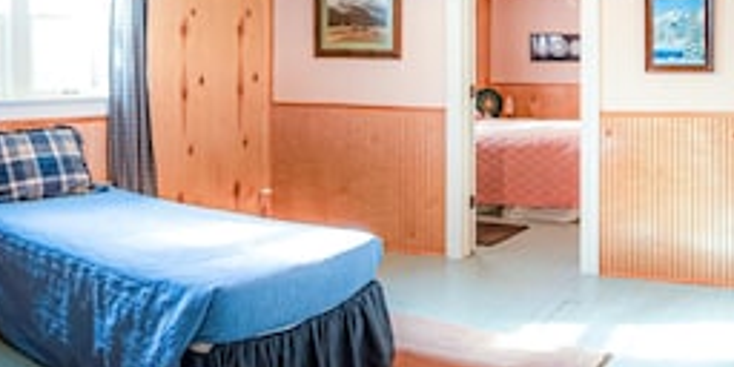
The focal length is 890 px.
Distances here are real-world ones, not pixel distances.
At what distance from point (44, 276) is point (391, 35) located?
3521mm

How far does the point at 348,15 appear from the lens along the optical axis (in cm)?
673

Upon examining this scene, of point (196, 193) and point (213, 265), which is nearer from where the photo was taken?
point (213, 265)

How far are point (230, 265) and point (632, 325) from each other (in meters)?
2.50

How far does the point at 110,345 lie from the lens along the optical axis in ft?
11.3

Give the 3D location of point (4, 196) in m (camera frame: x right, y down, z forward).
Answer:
(-2.11, 0.08, 4.97)

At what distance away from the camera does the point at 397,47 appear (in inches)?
260

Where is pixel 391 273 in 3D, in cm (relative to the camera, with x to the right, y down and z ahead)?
(13, 59, 608)

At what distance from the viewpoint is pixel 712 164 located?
593cm

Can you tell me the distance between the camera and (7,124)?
5.34 m

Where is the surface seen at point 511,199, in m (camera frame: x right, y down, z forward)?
(1.24, 0.12, 8.28)

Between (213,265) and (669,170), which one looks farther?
(669,170)

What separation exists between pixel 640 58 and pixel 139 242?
11.8 ft

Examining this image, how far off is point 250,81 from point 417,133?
138 cm

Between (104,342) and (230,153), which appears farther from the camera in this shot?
(230,153)

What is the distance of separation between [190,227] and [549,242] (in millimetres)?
3683

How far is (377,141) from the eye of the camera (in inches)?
266

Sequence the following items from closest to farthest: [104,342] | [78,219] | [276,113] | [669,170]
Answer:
1. [104,342]
2. [78,219]
3. [669,170]
4. [276,113]

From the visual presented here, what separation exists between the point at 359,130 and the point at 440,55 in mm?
841

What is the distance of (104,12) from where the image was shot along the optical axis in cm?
584

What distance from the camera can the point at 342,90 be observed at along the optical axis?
6875mm

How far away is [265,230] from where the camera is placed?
13.9ft

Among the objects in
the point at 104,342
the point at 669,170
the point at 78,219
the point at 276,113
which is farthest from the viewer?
the point at 276,113
